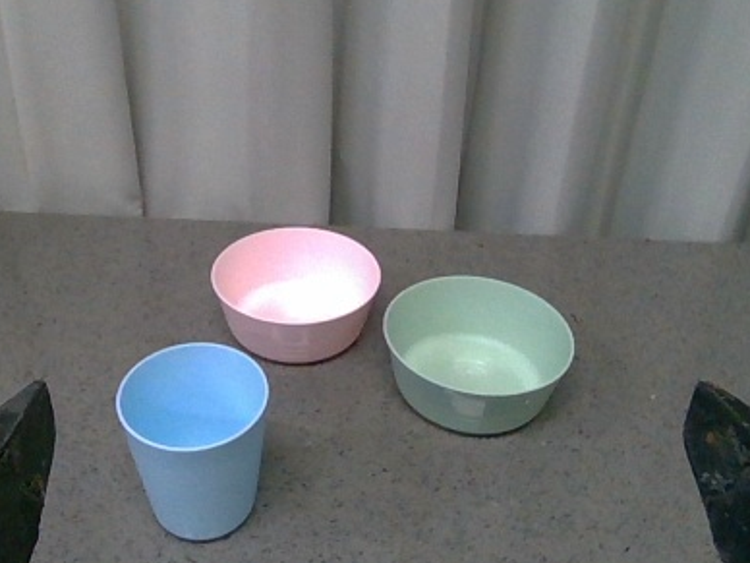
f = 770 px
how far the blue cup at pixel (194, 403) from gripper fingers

35.6 cm.

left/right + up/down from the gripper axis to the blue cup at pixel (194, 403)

Left by 6.4 cm, then down by 23.8 cm.

